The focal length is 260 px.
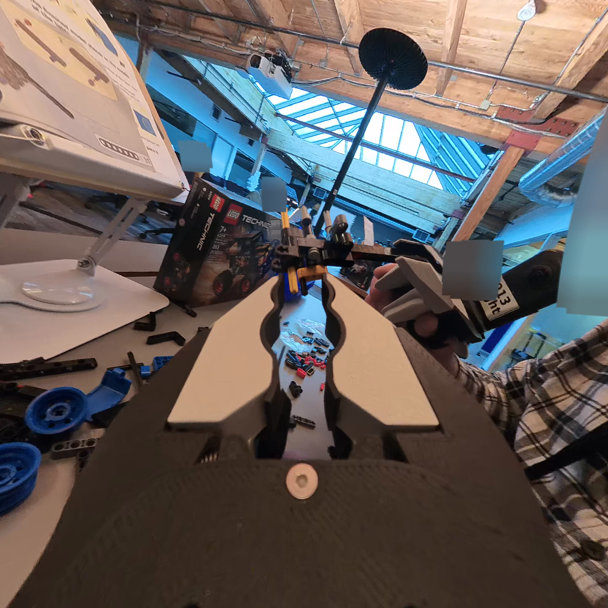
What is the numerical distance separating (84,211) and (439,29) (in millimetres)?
4573

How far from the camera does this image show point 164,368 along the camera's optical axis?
78 millimetres

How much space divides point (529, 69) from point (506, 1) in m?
0.848

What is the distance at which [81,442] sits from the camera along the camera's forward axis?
0.579 ft

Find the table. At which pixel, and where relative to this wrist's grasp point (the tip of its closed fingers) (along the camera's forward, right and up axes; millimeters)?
(204, 315), offset (274, -166, -35)

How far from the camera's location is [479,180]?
4.638 metres

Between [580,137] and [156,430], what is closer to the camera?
[156,430]

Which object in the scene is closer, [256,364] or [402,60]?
[256,364]

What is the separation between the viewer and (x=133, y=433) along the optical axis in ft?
0.200

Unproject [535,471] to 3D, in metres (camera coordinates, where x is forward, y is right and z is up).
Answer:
(0.256, 0.232, -0.168)

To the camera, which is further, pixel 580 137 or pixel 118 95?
pixel 580 137

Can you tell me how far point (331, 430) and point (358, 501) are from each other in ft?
0.919

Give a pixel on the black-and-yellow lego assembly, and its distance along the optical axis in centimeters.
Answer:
(309, 251), 14.7 centimeters

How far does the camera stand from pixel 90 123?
0.241 m

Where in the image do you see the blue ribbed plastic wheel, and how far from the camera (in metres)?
[15,473], 0.144 metres

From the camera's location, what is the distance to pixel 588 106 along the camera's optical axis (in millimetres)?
2868

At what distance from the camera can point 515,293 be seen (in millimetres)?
248

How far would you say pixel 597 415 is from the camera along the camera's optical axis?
248mm

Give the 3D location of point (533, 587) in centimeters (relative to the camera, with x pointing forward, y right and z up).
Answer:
(3.8, 3.4, -4.2)
